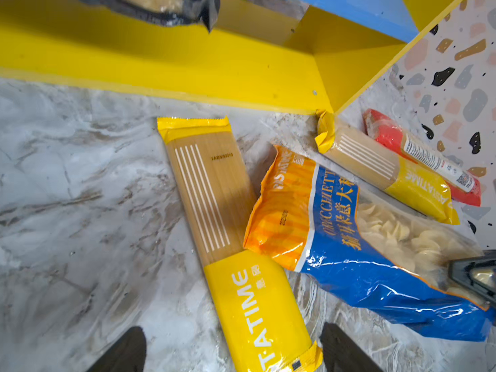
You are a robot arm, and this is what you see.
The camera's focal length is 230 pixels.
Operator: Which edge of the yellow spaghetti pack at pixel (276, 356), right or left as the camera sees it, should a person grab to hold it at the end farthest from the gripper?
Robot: right
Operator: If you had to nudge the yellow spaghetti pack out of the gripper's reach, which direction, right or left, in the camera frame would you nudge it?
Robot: right
